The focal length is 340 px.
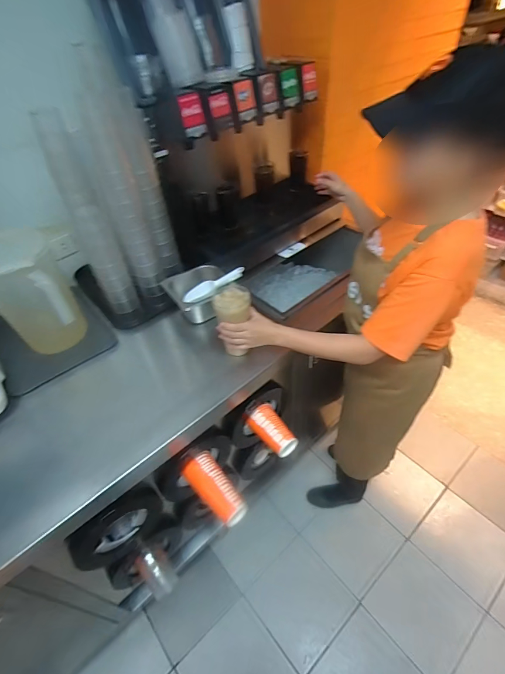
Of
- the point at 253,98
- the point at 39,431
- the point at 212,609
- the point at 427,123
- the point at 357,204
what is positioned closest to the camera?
the point at 427,123

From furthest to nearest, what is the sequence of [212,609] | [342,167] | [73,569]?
1. [342,167]
2. [212,609]
3. [73,569]

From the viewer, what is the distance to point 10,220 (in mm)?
1115

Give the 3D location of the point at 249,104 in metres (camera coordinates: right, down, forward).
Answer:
(-0.007, -0.640, 0.945)

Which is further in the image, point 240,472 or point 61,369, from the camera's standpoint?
point 240,472

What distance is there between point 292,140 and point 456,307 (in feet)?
3.06

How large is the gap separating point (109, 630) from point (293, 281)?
1346 mm

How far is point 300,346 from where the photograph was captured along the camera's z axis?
794 mm

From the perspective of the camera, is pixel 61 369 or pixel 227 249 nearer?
pixel 61 369

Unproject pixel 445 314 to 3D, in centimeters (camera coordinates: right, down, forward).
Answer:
(39.1, -4.6, 69.7)

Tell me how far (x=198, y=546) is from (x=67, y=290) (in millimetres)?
994

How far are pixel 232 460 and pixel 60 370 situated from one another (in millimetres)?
550

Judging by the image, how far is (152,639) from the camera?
3.756 feet

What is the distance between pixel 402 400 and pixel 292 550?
0.77m

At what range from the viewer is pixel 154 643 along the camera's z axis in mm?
1144

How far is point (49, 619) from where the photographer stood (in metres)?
1.02

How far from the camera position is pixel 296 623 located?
1.19 metres

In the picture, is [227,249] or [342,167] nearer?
[227,249]

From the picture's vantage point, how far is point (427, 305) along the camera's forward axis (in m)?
0.67

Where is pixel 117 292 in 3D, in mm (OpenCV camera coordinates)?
(-375, -123, 957)

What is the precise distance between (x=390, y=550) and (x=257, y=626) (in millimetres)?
554

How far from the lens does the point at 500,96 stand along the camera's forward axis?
53.3 centimetres

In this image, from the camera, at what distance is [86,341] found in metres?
0.95
